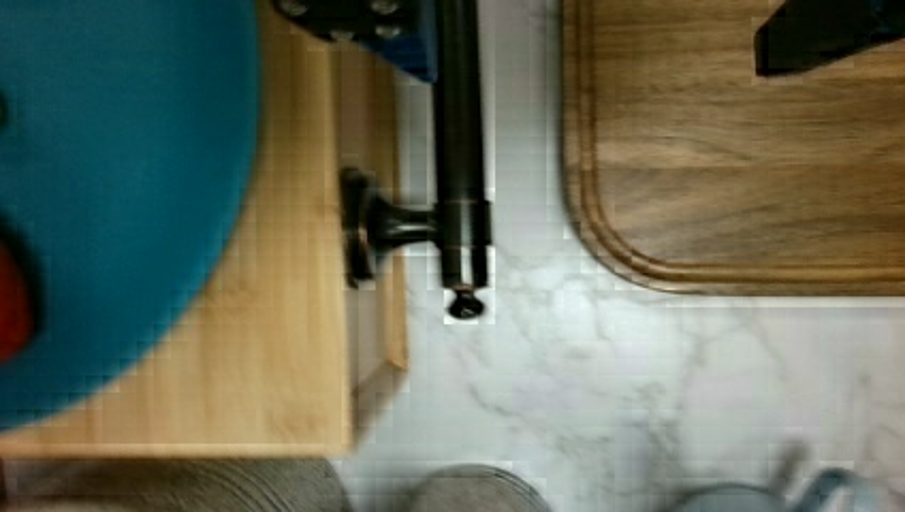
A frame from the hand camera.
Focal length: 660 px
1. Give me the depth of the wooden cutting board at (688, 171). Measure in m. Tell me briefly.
It's roughly 0.335 m from the lens.
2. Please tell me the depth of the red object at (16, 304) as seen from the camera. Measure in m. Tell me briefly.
The red object at (16, 304) sits about 0.224 m away.
